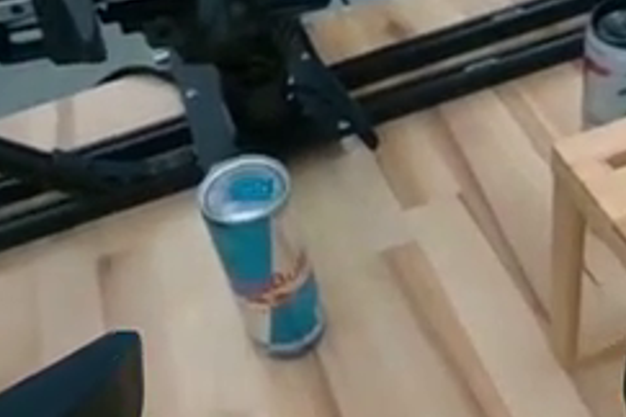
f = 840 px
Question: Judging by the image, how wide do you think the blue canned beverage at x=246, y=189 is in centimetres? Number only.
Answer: 4.7

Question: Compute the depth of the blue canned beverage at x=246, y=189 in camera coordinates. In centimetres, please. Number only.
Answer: 46.6

